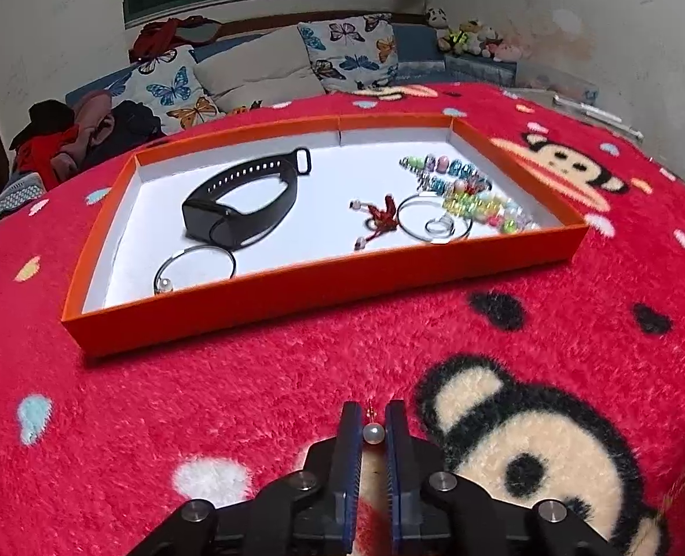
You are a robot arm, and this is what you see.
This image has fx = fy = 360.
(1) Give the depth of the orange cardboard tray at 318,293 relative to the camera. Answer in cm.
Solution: 16.2 centimeters
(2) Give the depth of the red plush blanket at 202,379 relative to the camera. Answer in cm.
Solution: 14.4 centimeters
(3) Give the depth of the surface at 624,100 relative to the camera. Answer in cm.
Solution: 126.4 centimeters
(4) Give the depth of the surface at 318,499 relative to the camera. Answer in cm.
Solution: 7.2 centimeters
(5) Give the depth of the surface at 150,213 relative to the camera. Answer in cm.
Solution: 23.7 centimeters
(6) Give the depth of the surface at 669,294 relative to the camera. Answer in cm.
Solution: 17.8 centimeters
